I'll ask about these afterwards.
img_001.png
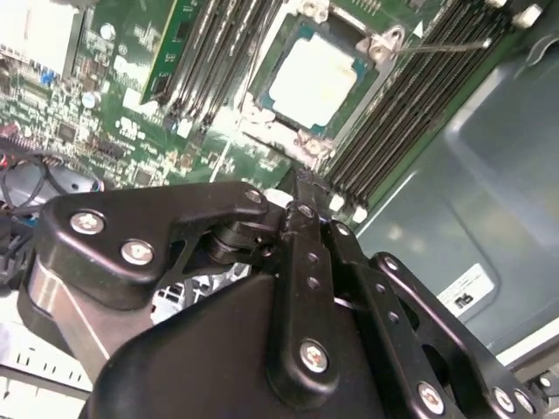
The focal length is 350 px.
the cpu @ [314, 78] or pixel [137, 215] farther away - the cpu @ [314, 78]
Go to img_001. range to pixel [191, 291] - 241 mm
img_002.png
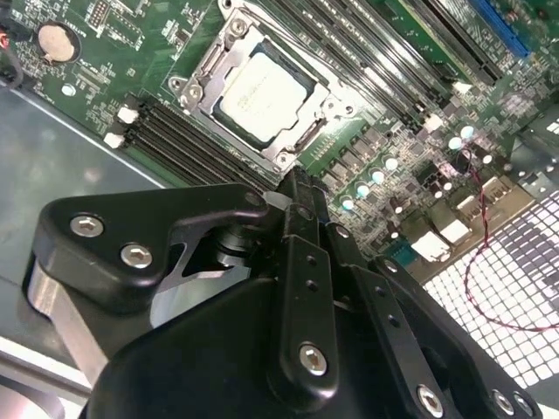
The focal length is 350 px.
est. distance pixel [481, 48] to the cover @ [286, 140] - 125 mm
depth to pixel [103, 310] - 67 mm
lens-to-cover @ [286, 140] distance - 223 mm
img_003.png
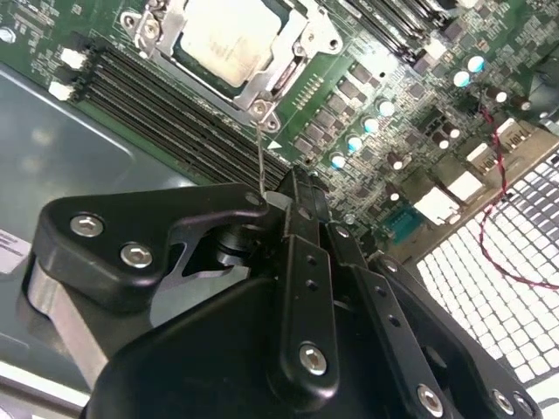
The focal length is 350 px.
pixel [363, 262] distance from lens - 110 mm
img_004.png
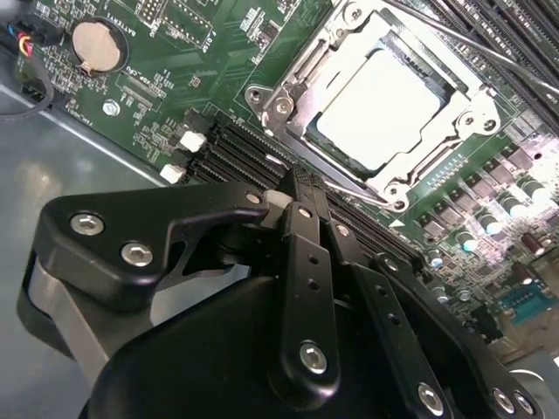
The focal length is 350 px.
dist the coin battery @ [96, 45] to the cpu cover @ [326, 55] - 97 mm
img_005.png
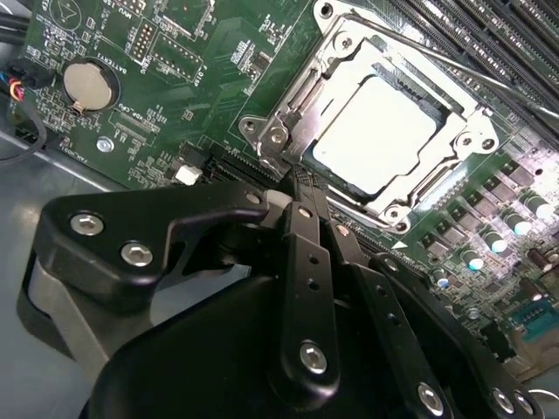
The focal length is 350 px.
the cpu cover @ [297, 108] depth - 147 mm
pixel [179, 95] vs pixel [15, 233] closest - pixel [179, 95]
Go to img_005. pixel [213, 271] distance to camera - 108 mm
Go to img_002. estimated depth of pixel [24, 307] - 78 mm
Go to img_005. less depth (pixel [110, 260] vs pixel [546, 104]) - pixel [110, 260]
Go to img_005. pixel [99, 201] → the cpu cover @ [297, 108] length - 93 mm
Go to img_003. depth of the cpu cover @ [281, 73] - 188 mm
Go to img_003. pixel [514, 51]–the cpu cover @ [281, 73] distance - 125 mm
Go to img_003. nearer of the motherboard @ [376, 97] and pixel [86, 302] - pixel [86, 302]
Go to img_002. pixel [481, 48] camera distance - 197 mm
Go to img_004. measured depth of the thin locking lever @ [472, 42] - 140 mm
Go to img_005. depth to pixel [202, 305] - 72 mm
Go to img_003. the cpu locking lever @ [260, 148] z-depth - 213 mm
